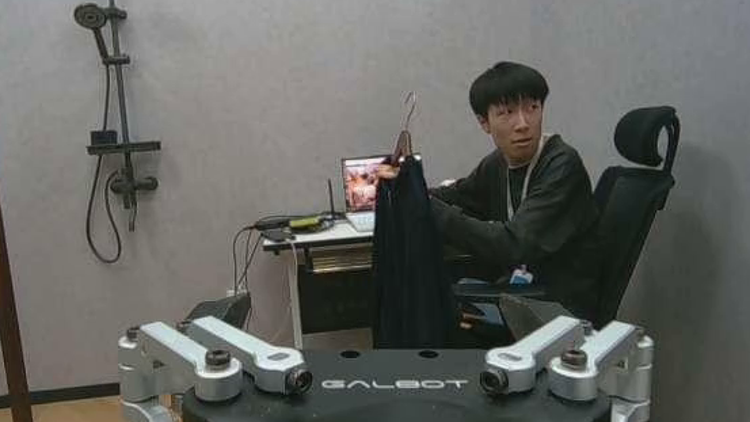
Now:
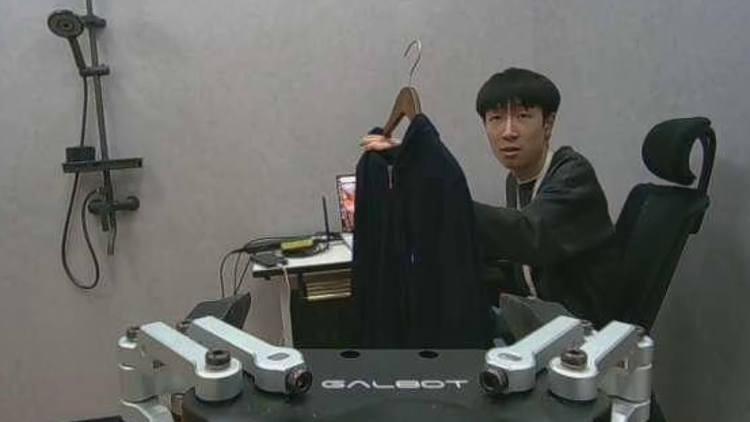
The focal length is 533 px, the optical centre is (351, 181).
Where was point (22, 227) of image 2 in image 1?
[50, 205]
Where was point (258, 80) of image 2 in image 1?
[268, 69]
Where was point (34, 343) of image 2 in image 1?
[62, 312]
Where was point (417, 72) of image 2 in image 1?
[418, 61]
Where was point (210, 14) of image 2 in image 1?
[224, 6]
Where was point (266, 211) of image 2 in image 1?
[275, 191]
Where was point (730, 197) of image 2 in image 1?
[698, 179]
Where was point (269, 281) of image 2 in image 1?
[277, 256]
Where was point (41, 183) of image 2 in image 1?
[67, 164]
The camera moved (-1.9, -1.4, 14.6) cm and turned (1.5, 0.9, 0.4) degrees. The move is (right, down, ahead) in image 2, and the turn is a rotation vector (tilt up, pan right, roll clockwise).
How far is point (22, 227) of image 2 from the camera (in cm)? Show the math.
In image 1: (50, 205)
Lens distortion: small
Without the rotation = (50, 205) rotated by (-1.5, -0.9, -0.4) degrees = (39, 221)
Shift in x = 39 - 22 = 17 px
Pixels from centre = 39 - 351 = -312 px
Depth = (focal length * move right - pixels from centre * move ahead) / shift = (533 * (-1.9) - (-312) * 14.6) / 17 = (-1012.7 - (-4555.2)) / 17 = 3542.5 / 17 = 208.4 cm
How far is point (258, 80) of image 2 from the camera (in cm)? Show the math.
In image 1: (268, 69)
Lens distortion: small
Without the rotation = (268, 69) rotated by (-1.5, -0.9, -0.4) degrees = (259, 84)
Shift in y = 84 - 80 = 4 px, too small to triangulate
Estimated depth ~ 215.9 cm
